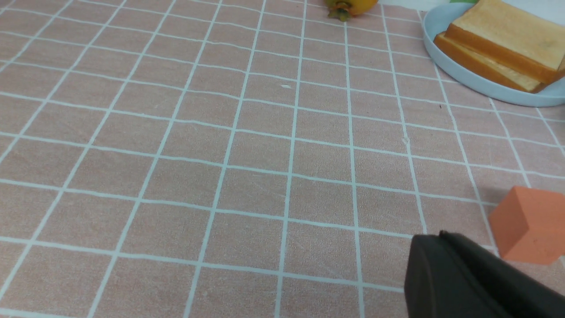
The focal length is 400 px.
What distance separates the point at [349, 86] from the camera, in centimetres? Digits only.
38.0

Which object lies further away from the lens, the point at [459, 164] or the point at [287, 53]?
point at [287, 53]

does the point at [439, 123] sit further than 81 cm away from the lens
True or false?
false

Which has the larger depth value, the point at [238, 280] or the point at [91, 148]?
point at [91, 148]

